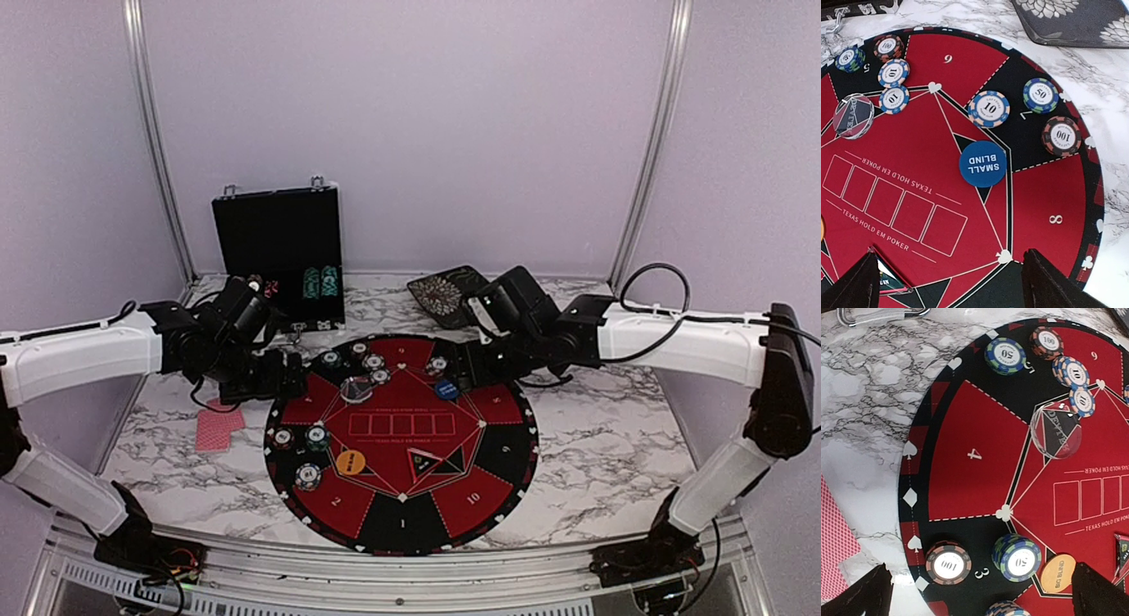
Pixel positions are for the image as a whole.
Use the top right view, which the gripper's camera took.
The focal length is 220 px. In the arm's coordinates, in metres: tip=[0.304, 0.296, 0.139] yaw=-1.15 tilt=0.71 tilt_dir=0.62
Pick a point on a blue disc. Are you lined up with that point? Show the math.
Blue disc: pixel (982, 163)
Spot straight below the gripper: (971, 232)
Error right in the image ≈ 0.014 m
Error up in the image ≈ 0.070 m
Image right, in the arm's axes = (cos(yaw), sin(yaw)) = (cos(-1.15), sin(-1.15)) = (0.408, -0.913)
Image up, in the arm's axes = (-sin(yaw), cos(yaw)) = (0.913, 0.408)
Move = error right × image right + error up × image up = 0.014 × (0.408, -0.913) + 0.070 × (0.913, 0.408) = (0.070, 0.016) m
Target = tip + move = (0.304, 0.296) + (0.070, 0.016) = (0.374, 0.312) m
Length of the move = √(0.070² + 0.016²) = 0.072 m
Lined up (within 0.02 m)? 0.072 ≥ 0.02, so no
